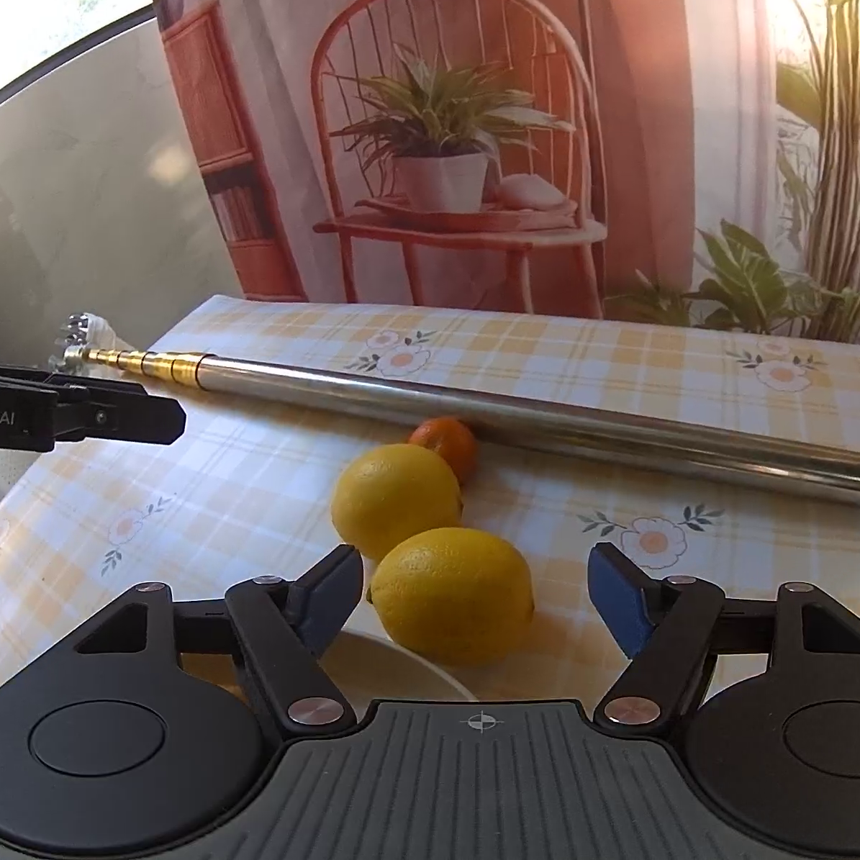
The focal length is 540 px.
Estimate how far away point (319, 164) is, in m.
0.727
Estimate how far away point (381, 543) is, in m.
0.228
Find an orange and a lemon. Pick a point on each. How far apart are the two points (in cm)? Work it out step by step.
Orange: pixel (446, 435), depth ≈ 27.6 cm
Lemon: pixel (450, 591), depth ≈ 18.7 cm
Difference across the image ≈ 5.5 cm
Depth difference = 27.6 - 18.7 = 8.9 cm
Distance = √(difference across the image² + depth difference²) = √(5.5² + 8.9²) = 10.5 cm
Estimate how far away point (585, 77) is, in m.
0.498
